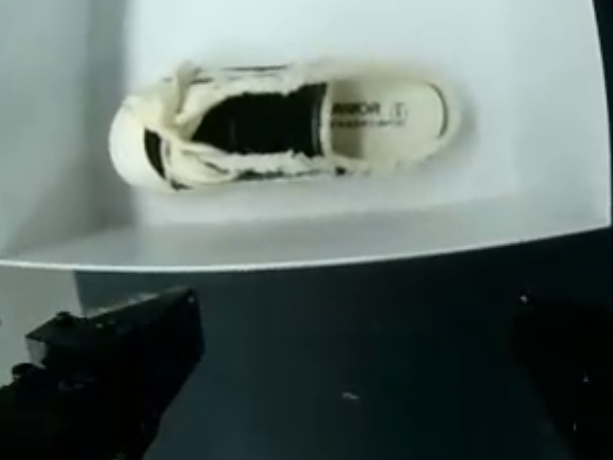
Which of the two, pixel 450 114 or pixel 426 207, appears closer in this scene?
pixel 450 114

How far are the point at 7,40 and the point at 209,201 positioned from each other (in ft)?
0.685

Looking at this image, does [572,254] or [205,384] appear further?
[205,384]

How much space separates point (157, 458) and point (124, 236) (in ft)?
0.904

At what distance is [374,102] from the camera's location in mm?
300

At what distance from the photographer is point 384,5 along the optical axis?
0.308 metres

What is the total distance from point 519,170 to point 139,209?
32.3 cm

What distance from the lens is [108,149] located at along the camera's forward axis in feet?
1.175

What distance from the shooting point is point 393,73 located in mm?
280

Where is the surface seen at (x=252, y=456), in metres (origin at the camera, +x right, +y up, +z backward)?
(-0.060, -0.237, -0.407)

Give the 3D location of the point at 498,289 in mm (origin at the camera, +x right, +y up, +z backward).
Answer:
(161, -56, -347)

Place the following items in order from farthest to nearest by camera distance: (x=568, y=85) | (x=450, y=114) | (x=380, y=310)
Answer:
(x=380, y=310)
(x=450, y=114)
(x=568, y=85)

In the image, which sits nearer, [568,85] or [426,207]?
[568,85]

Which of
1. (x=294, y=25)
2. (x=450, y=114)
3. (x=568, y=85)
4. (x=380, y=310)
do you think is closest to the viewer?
(x=568, y=85)

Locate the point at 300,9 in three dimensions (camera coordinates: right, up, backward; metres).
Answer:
(-0.008, 0.174, -0.316)

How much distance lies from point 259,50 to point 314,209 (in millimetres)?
135

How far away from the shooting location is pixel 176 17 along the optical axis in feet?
1.076

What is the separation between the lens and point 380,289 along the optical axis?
35.6cm

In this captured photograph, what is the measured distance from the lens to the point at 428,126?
11.56 inches

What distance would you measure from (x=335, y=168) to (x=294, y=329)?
169 millimetres

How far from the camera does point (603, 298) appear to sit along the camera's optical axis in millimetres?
340

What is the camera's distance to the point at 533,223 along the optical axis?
23.0 cm

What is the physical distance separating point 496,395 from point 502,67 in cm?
29.9
